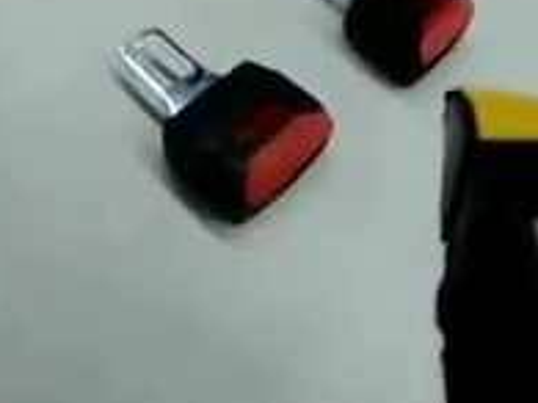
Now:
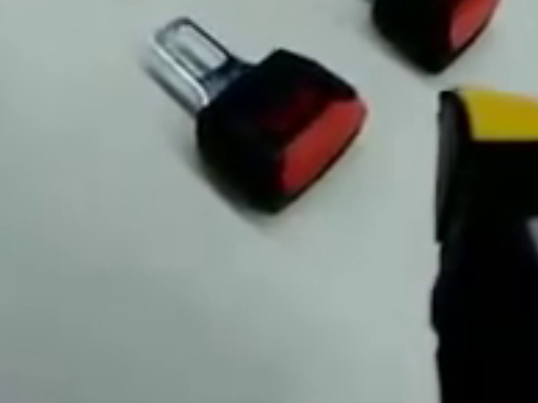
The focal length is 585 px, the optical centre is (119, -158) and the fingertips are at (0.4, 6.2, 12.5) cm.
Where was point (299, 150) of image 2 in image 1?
[264, 162]
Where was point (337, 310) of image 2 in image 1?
[302, 320]
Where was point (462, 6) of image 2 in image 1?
[433, 21]
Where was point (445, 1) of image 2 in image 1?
[417, 15]
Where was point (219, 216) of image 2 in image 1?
[185, 227]
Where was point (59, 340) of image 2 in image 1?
[27, 345]
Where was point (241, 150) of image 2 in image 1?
[207, 161]
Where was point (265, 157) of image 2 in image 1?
[230, 169]
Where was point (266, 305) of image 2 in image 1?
[230, 314]
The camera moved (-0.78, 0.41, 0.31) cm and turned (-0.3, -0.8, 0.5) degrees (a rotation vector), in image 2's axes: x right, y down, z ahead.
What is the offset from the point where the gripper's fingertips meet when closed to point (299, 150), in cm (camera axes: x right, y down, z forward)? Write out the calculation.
In image 1: (264, 162)
Lens distortion: too large to triangulate
Depth by eye ~ 16.6 cm
Right of the camera ~ 5.9 cm
Down from the camera ~ 10.1 cm
From the fingertips = (right, down, depth) - fingertips = (5.9, 10.1, 16.6) - (0.4, 6.2, 12.5) = (5.5, 3.9, 4.1) cm
Between the fingers? no
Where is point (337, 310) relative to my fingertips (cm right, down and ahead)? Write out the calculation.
In image 1: (302, 320)
Lens distortion: too large to triangulate
Depth by eye ~ 13.3 cm
Right of the camera ~ 7.1 cm
Down from the camera ~ 15.1 cm
From the fingertips = (right, down, depth) - fingertips = (7.1, 15.1, 13.3) - (0.4, 6.2, 12.5) = (6.7, 8.9, 0.8) cm
Between the fingers? no
